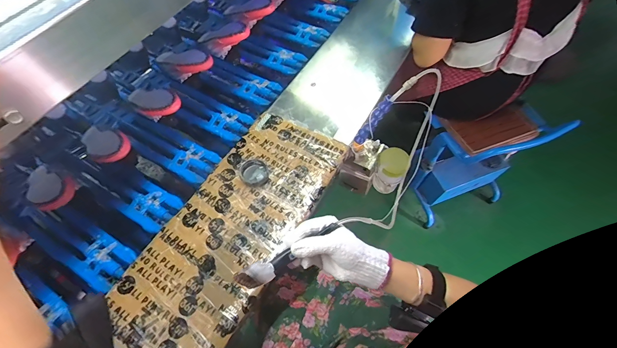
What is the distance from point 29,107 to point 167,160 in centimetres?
34.0

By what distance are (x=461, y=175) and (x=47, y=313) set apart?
1301mm

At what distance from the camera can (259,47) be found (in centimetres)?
92.2

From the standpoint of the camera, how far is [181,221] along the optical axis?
60.4 cm

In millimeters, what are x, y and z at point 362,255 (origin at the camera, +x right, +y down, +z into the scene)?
(79, 119, 423)

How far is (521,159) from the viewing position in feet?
3.927

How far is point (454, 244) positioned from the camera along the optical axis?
1373 millimetres

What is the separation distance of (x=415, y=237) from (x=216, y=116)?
3.295 ft

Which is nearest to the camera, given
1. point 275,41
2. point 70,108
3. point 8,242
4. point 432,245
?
point 8,242

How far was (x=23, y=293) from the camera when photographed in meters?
0.251

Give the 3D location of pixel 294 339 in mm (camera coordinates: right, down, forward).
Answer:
(-29, 334, 586)

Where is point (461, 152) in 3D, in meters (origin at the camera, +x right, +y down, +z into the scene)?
(0.516, -0.072, 0.976)

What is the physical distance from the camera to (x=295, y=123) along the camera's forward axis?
0.722 metres

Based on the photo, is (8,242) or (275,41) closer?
(8,242)

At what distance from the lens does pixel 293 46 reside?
91.7 centimetres

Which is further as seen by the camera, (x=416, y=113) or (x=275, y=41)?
(x=275, y=41)

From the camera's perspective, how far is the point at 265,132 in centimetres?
71.1

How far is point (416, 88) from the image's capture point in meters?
1.001

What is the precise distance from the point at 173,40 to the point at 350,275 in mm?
898

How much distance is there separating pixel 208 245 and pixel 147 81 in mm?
526

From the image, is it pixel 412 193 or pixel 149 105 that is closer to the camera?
pixel 149 105

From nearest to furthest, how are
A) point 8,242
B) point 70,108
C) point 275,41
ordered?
point 8,242 < point 70,108 < point 275,41

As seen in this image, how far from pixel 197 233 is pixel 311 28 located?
729mm
